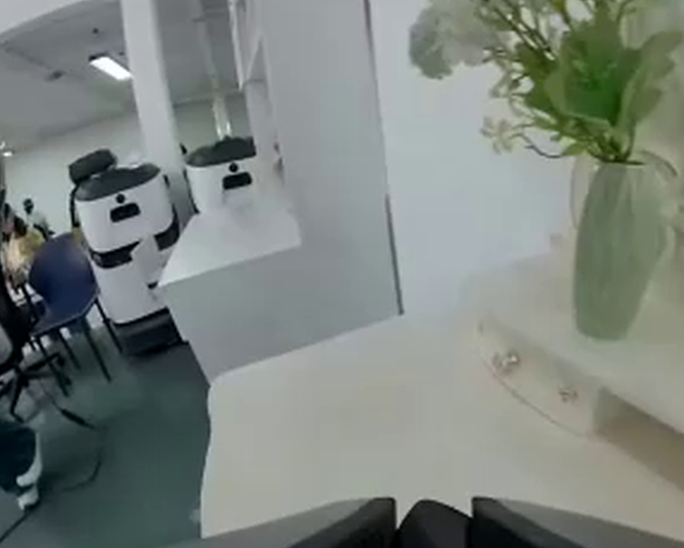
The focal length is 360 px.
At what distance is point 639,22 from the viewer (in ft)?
0.48

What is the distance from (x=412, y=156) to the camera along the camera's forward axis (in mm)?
764

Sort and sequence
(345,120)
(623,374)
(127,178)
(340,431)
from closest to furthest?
(623,374) < (340,431) < (345,120) < (127,178)

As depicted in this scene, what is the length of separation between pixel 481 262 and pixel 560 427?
0.37 meters

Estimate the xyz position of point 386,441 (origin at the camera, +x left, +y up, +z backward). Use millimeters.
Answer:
(-34, -147, -295)

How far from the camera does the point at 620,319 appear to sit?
20.8cm

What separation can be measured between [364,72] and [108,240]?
1.85m

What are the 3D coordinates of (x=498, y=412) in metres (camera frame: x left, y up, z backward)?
(-0.139, -0.127, -0.290)

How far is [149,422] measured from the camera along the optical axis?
65.82 inches

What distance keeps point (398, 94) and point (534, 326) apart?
2.178ft

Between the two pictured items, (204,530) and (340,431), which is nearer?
(204,530)

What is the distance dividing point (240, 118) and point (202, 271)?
4.29 metres

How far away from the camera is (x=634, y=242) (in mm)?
186

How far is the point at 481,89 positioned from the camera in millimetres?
470

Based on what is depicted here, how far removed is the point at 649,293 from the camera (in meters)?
0.23

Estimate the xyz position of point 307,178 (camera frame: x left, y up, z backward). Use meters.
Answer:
(0.090, 0.238, -0.913)

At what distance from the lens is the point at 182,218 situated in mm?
2478

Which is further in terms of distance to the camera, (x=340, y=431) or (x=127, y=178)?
(x=127, y=178)

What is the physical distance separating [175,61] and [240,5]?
10.025 ft

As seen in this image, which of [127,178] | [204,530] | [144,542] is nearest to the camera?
[204,530]

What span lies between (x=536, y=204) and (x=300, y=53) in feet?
2.23

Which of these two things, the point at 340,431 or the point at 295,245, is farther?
the point at 295,245

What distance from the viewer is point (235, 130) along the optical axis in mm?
4660
